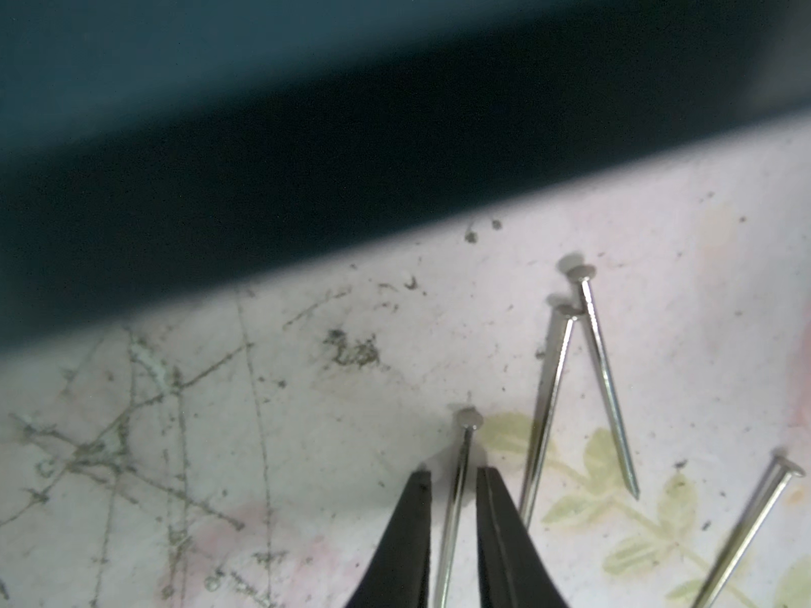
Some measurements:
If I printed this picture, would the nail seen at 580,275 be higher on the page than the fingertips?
Yes.
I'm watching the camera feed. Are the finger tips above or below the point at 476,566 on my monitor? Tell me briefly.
The finger tips appear above the point at 476,566 in the shot.
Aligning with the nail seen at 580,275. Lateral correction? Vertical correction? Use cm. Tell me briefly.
Just 3 centimetres to the right and 6 centimetres up.
